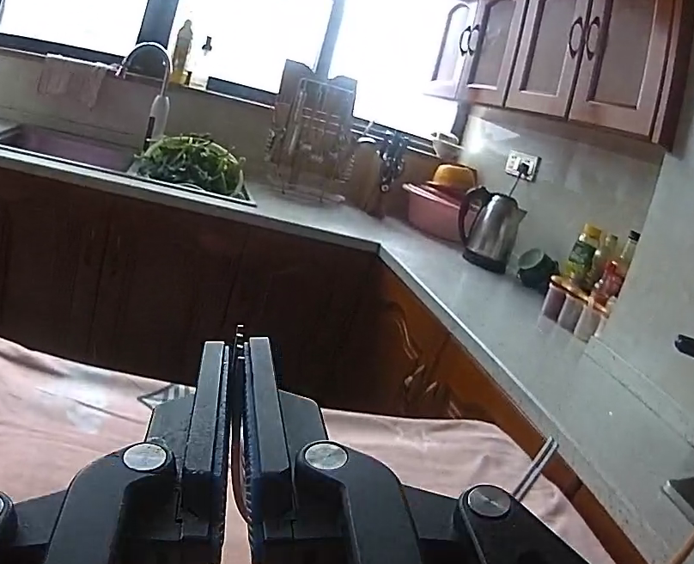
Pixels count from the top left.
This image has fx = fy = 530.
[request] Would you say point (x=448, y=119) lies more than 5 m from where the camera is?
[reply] No.
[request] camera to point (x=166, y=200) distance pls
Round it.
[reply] About 1.3 m.
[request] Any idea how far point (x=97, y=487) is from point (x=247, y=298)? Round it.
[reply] About 1.4 m.
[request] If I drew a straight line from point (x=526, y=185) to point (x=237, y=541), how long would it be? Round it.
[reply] About 1.6 m.
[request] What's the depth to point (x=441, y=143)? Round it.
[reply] About 2.1 m.
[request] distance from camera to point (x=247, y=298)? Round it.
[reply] About 1.4 m.
